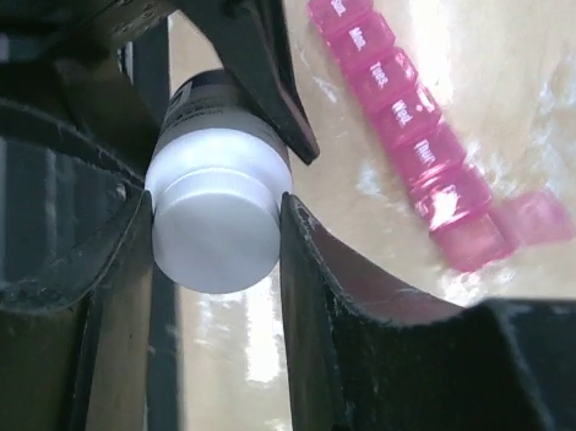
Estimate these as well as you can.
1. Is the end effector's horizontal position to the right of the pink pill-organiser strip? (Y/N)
N.
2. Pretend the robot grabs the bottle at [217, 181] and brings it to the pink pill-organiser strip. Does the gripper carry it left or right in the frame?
Right.
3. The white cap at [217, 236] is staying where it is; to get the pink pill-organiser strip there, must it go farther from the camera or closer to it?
Closer.
